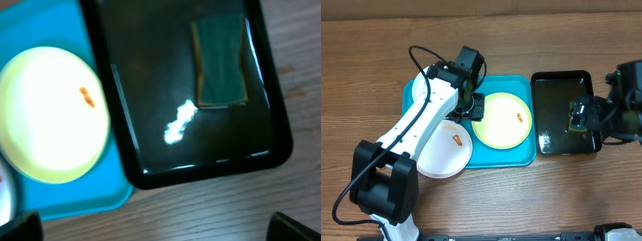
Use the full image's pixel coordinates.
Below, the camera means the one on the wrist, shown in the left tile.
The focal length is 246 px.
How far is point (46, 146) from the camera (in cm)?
35.9
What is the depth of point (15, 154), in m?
0.362
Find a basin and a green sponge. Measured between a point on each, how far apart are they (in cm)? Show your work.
Basin: pixel (269, 147), depth ~ 28.1 cm
Green sponge: pixel (220, 60), depth ~ 26.1 cm
Difference in the image plane ~ 11.2 cm
Depth difference = 28.1 - 26.1 = 2.0 cm
Total distance = sqrt(difference in the image plane**2 + depth difference**2) = sqrt(11.2**2 + 2.0**2) = 11.4 cm
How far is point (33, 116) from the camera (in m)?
0.358
